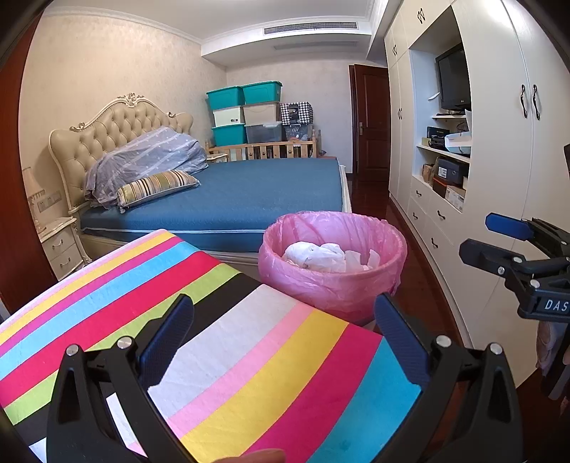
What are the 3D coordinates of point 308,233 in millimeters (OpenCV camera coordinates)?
(49, -4, 466)

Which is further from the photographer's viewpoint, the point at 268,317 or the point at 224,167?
the point at 224,167

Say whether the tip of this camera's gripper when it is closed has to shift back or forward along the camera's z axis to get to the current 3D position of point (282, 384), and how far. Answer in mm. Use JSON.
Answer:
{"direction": "forward", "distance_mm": 37}

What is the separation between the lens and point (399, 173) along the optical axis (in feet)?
7.153

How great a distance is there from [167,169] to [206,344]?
184.9cm

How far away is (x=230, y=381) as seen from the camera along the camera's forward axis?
0.551 feet

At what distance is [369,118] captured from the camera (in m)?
3.106

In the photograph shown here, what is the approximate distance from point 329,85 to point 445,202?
3.219 metres

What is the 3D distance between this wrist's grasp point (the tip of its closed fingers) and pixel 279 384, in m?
0.108

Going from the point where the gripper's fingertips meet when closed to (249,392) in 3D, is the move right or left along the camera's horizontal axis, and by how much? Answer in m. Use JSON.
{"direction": "left", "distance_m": 0.031}

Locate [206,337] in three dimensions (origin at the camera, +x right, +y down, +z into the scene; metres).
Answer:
(-0.087, 0.113, 0.215)

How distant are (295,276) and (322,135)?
393.4 cm

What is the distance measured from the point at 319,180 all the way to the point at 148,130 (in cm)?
198.9

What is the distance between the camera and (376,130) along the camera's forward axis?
3171 millimetres

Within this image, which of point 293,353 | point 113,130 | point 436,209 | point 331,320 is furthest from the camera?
point 113,130

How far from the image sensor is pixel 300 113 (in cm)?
279.8

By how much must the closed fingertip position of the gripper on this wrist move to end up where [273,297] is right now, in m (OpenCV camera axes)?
(-0.015, 0.045, 0.145)

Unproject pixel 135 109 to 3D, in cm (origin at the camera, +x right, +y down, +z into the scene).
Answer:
(-158.6, -133.3, 164.7)

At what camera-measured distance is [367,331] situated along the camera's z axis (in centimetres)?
21.5

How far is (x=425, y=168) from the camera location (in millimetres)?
1475

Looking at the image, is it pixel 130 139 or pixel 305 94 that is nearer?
pixel 130 139

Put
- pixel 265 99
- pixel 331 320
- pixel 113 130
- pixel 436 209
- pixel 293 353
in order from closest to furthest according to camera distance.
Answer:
pixel 293 353 → pixel 331 320 → pixel 436 209 → pixel 113 130 → pixel 265 99

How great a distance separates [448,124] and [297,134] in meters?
2.093

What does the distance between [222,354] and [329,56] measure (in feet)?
14.363

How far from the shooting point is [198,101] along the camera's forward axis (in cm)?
281.4

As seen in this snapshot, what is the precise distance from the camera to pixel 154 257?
0.369 meters

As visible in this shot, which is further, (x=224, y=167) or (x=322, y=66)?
(x=322, y=66)
